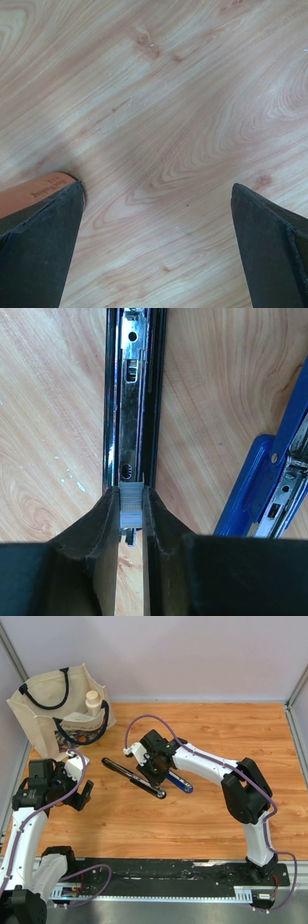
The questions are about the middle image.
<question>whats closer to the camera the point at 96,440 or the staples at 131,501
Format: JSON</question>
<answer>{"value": "staples at 131,501"}</answer>
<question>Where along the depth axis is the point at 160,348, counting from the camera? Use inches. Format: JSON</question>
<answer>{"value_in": 5.9}</answer>
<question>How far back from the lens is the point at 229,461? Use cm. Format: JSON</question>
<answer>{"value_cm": 18.5}</answer>
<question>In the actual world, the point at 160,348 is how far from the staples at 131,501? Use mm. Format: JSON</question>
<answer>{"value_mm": 84}</answer>
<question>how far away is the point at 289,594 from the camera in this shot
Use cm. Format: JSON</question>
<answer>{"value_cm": 3.1}</answer>
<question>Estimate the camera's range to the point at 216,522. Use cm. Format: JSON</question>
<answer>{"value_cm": 20.6}</answer>
